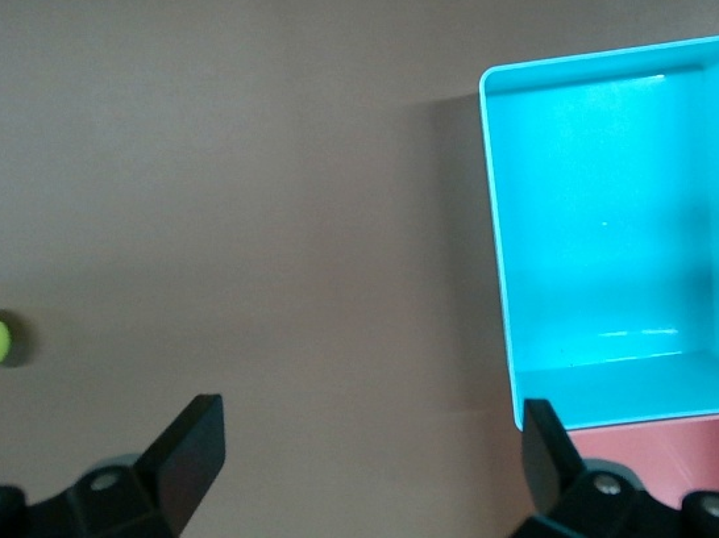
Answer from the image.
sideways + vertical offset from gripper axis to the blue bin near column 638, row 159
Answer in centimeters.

Move 24.2 cm right and 8.4 cm up.

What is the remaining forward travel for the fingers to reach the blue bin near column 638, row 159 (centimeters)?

About 35.6 cm.

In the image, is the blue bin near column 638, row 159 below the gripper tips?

No.

